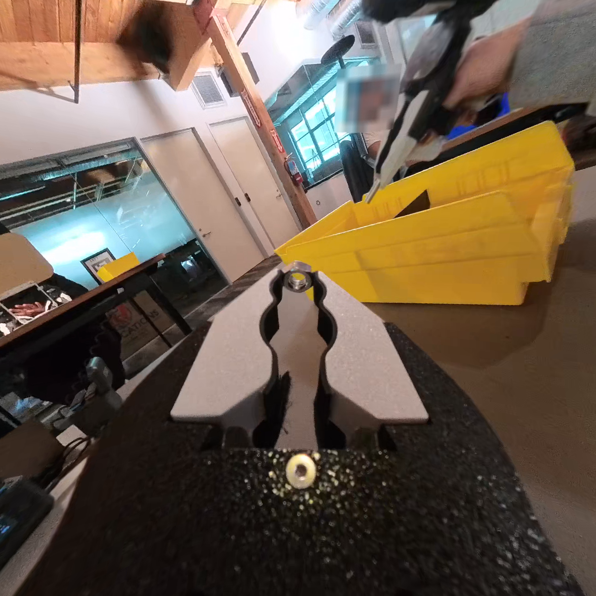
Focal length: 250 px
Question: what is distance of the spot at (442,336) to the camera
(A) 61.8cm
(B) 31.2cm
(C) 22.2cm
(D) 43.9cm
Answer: (C) 22.2cm

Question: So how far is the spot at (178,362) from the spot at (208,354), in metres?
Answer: 0.009m

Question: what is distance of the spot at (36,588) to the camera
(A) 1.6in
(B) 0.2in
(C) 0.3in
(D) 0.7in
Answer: (A) 1.6in

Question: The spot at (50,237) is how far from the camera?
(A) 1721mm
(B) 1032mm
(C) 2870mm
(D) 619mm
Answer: (C) 2870mm

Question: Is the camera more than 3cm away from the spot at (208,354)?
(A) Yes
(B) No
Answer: (A) Yes

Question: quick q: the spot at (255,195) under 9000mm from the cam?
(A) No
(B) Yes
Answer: (B) Yes

